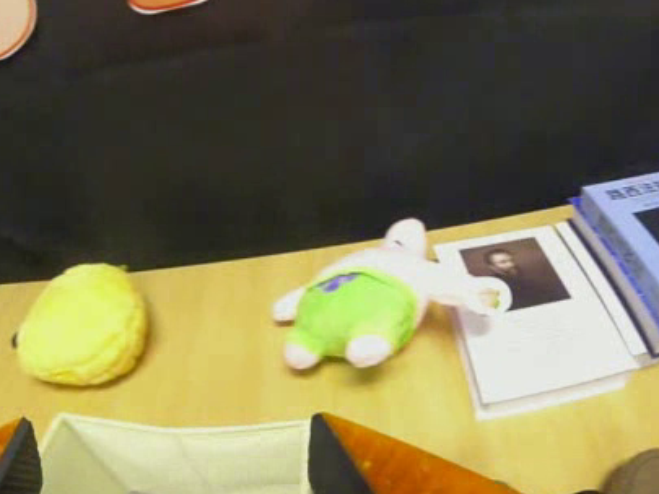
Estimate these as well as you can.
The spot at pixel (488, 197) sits 0.789 metres from the camera.
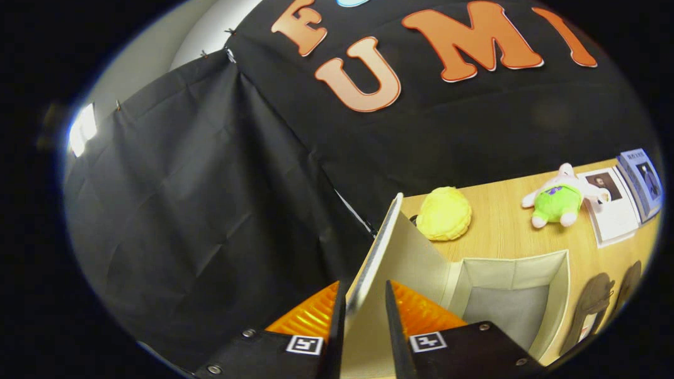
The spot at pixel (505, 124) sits 0.459 metres from the camera.
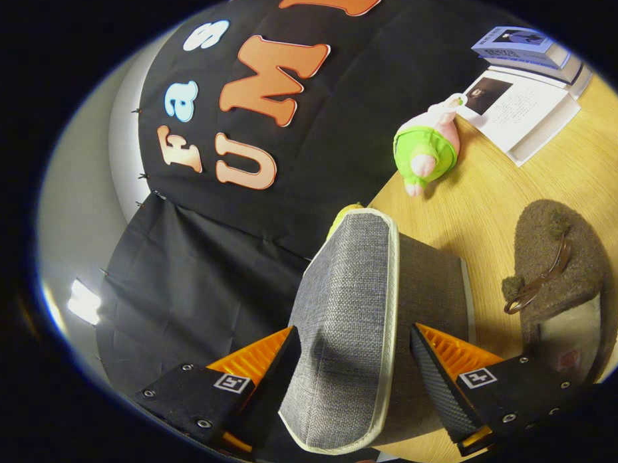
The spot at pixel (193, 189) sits 1.100 metres from the camera.
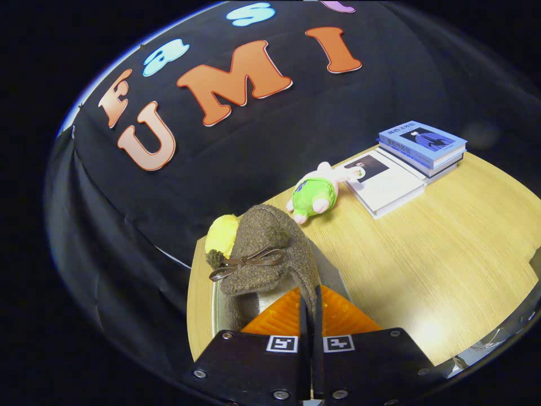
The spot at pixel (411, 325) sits 0.164 metres from the camera.
